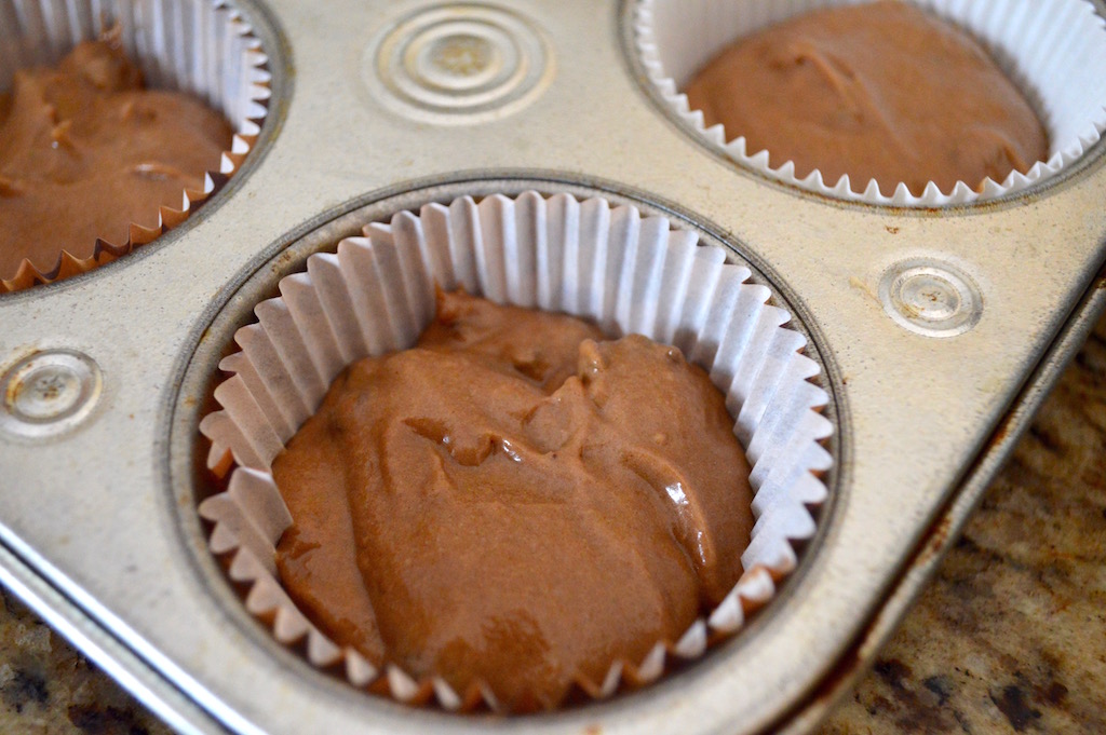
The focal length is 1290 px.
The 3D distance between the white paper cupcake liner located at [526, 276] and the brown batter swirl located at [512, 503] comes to 35 mm.
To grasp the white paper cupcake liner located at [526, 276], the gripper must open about 71 mm.
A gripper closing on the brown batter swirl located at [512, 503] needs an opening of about 48 mm.
